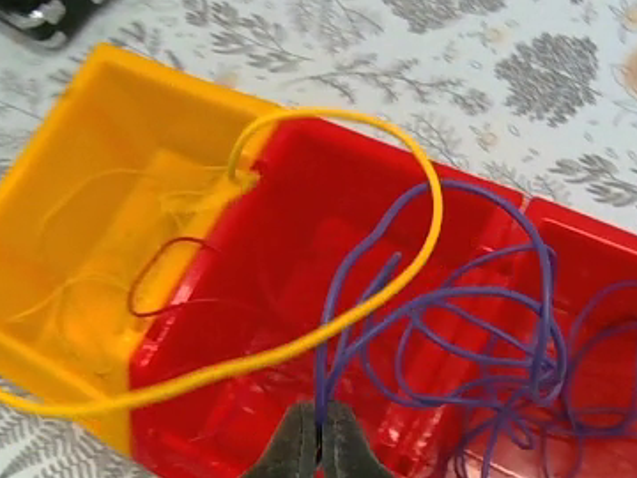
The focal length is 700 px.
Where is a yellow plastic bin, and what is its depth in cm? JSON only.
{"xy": [117, 176], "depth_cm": 40.5}
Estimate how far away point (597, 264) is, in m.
0.287
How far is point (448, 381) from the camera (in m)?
0.267
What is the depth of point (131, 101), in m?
0.381
